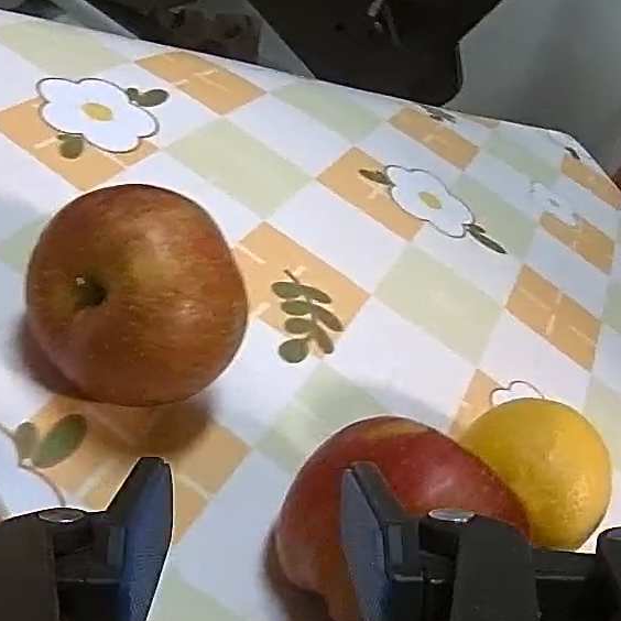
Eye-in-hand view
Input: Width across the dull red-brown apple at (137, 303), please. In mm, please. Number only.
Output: 62
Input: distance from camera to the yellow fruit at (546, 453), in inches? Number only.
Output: 9.3
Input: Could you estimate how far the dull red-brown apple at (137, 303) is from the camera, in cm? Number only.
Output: 21.2
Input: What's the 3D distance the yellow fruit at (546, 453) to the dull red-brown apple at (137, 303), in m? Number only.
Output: 0.130
